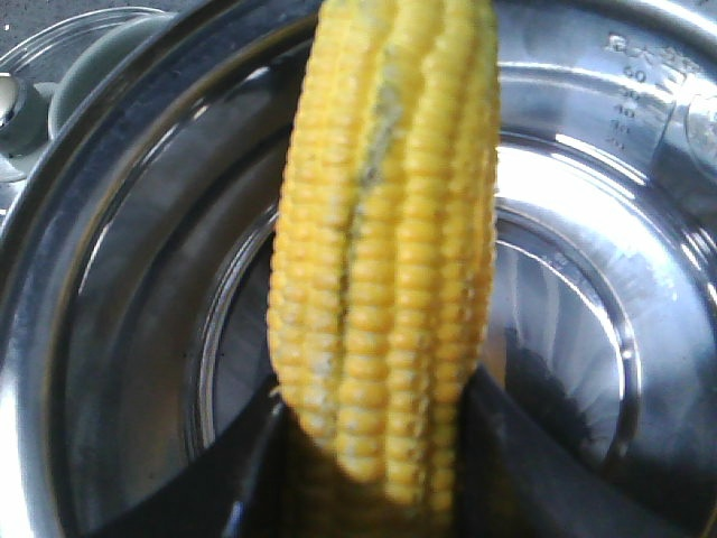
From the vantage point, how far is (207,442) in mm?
189

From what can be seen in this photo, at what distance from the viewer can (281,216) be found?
98 mm

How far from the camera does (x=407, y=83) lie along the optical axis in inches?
3.60

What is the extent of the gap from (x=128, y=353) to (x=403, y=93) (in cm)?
13.2

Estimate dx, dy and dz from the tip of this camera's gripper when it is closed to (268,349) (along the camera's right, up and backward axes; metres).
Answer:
(-0.034, -0.001, -0.079)

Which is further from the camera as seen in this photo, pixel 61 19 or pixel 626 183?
pixel 61 19

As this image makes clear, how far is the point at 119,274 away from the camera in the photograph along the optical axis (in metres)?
0.176

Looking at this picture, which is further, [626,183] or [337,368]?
[626,183]

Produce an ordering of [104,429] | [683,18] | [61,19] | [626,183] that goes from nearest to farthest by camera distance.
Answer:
[683,18], [104,429], [626,183], [61,19]

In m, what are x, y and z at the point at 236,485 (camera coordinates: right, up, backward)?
(-0.017, -0.031, -0.074)

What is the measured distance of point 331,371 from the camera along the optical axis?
8.9 cm

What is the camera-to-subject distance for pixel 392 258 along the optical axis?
0.089m

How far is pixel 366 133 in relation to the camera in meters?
0.090

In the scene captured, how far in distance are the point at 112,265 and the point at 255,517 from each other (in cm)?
12.7

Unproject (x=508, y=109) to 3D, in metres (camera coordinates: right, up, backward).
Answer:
(0.053, 0.054, -0.199)

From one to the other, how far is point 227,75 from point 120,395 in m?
0.110

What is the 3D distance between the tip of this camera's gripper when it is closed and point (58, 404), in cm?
9.3

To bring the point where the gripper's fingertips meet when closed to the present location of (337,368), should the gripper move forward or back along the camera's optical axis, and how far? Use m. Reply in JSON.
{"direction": "back", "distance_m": 0.029}

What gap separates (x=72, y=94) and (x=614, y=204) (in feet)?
0.644

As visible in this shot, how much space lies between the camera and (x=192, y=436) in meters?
0.187

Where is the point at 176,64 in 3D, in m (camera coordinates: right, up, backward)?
(-0.061, 0.063, -0.181)

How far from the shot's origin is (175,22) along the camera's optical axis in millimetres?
182

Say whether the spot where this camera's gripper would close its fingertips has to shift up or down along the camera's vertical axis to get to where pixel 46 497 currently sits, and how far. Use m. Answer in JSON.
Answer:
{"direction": "down", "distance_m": 0.028}

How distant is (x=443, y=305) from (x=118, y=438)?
0.124 meters

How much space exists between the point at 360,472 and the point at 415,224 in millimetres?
40

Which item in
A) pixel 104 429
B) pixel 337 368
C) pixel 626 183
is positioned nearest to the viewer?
pixel 337 368

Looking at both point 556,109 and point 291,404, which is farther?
point 556,109
